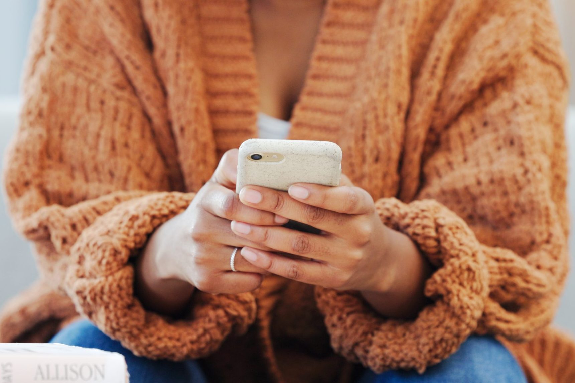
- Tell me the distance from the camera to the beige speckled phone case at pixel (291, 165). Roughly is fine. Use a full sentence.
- The scene depth at the beige speckled phone case at pixel (291, 165) is 55 cm.
